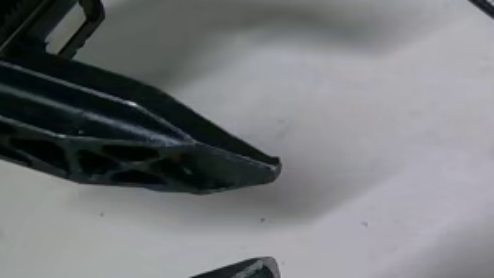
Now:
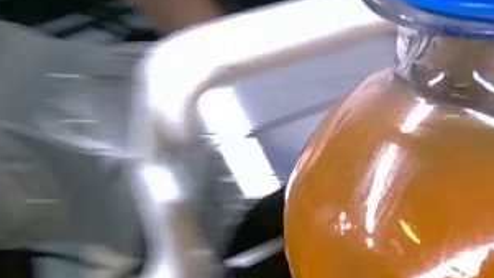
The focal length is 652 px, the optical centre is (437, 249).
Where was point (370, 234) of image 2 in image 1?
out of view
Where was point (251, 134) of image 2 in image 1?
out of view
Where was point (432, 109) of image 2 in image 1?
out of view
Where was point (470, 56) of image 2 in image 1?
out of view
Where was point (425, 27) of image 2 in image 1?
out of view
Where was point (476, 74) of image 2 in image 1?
out of view
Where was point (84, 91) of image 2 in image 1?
out of view
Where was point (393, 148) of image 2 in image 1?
out of view
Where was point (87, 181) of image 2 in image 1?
out of view
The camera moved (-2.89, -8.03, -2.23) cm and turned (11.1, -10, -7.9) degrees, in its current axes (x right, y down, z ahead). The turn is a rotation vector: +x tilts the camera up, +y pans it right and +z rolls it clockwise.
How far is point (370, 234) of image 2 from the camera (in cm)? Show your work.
Match in image 1: out of view, so can't triangulate
Depth by eye ≈ 6.5 cm
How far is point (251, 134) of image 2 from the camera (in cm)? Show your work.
Match in image 1: out of view, so can't triangulate
Depth by eye ≈ 9.0 cm
